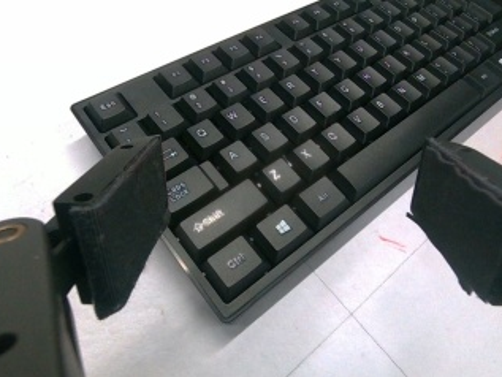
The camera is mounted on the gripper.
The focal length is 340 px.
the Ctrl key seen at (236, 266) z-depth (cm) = 13
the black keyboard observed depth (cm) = 17
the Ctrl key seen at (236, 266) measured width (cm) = 2
